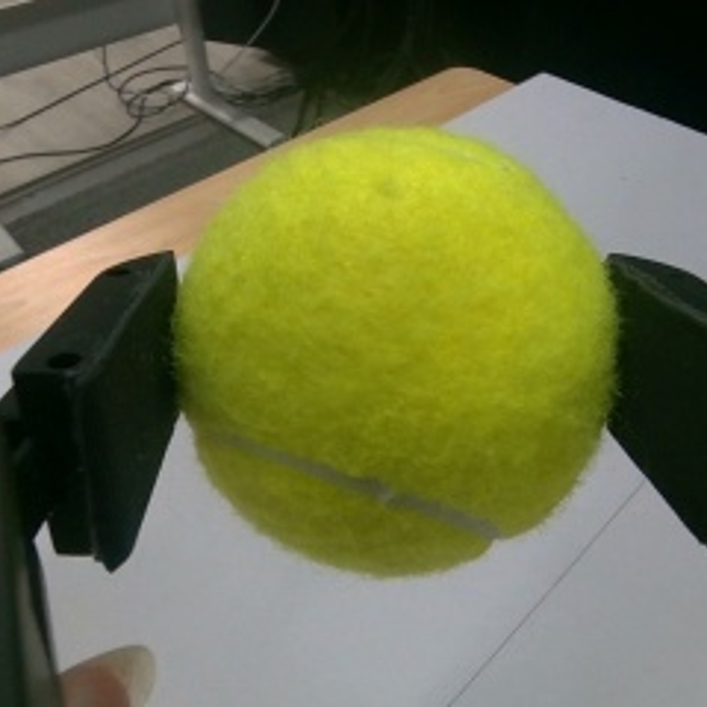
Would you mind estimating how wide the yellow tennis ball is? Measure in cm. 6.7 centimeters
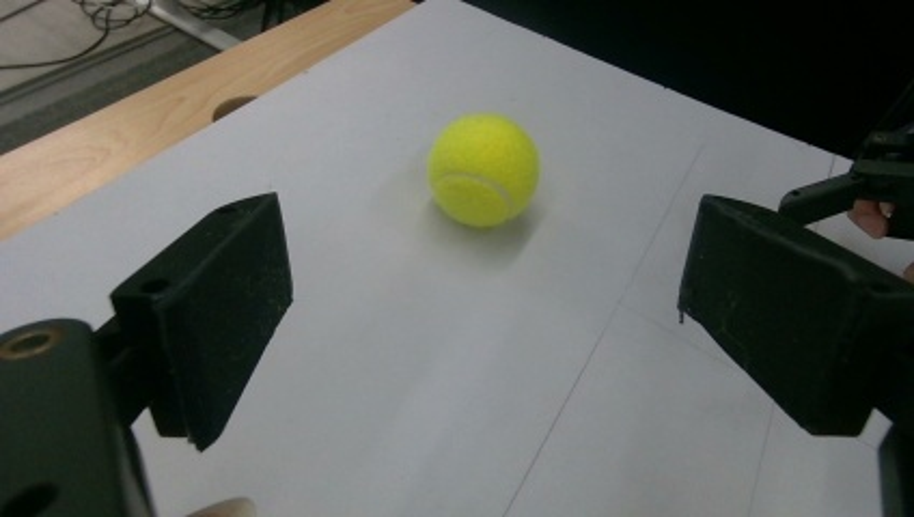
Would you mind estimating how wide the ball is? Measure in cm. 6.3 centimeters
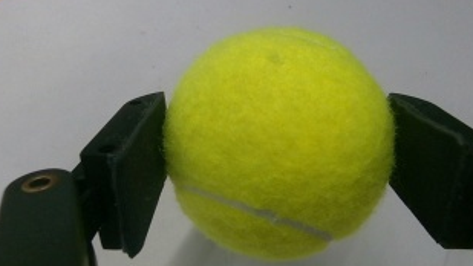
Would you mind estimating how wide the tennis ball is? Measure in cm. 6.7 centimeters
